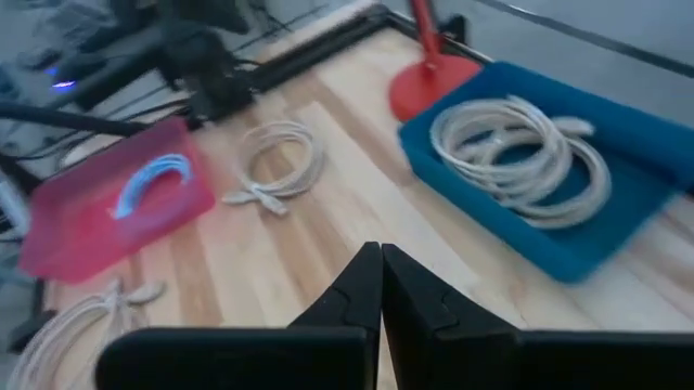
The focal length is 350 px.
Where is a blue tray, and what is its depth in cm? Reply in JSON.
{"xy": [644, 145], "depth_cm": 37.0}
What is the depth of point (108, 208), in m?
0.584
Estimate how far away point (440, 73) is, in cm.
54.4
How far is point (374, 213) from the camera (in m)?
0.447
